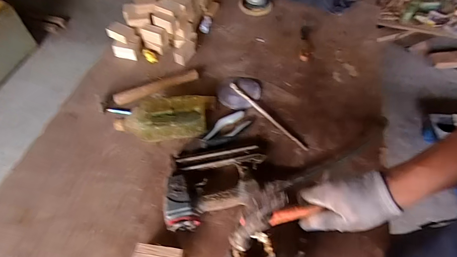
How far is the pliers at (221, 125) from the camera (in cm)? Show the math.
Opposite edges: (202, 146), (245, 111)
True span parallel to the image plane ≈ 13.5 cm
Span in the image = √((245 - 202)² + (146 - 111)²) = 55 px
Focal length ≈ 280 px
Distance from the camera = focal length · true span / span in the image = 280 · 13.5 / 55 = 68.7 cm
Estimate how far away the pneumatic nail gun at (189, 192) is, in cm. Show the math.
Opposite edges: (169, 230), (254, 144)
True span parallel to the image plane ≈ 25.9 cm
Span in the image = √((254 - 169)² + (230 - 144)²) = 121 px
Distance from the camera = focal length · true span / span in the image = 280 · 25.9 / 121 = 59.9 cm
